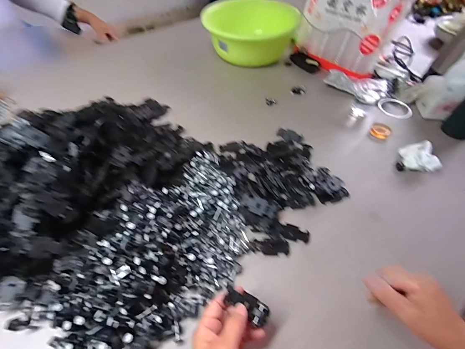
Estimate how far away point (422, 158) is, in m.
0.502
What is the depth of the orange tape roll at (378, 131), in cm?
60.3
